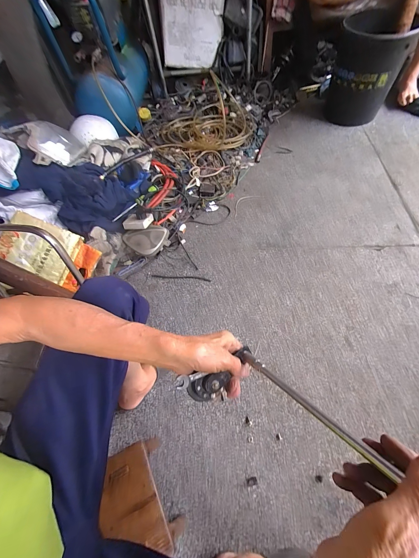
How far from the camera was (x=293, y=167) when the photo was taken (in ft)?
3.722

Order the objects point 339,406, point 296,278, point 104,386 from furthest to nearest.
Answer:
point 296,278, point 339,406, point 104,386

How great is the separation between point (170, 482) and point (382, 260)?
0.950m

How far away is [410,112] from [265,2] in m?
0.944

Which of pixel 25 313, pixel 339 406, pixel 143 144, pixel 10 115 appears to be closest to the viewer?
pixel 25 313

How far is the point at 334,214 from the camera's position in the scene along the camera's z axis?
0.953 m

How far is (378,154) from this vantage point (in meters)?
1.141

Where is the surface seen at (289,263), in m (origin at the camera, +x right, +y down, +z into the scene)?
(0.291, -0.058, 0.869)

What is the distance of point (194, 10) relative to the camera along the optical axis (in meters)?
1.318

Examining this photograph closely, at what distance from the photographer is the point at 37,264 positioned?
0.793 metres

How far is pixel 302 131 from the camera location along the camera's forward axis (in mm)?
1266

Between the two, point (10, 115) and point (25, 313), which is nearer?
point (25, 313)

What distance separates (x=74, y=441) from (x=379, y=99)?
1716 millimetres

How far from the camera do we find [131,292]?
1.286 feet

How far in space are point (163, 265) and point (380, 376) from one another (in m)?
0.780

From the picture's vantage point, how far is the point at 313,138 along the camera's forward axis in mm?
1224

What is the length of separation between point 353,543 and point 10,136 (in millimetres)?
1437

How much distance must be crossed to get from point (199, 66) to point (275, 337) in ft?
5.279

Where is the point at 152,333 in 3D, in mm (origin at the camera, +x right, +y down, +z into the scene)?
(-73, 71, 307)

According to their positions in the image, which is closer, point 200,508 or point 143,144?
point 200,508

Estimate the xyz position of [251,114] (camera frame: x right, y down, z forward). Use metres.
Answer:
(0.232, -0.903, 1.300)

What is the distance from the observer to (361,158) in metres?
1.122

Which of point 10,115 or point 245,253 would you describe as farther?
point 10,115
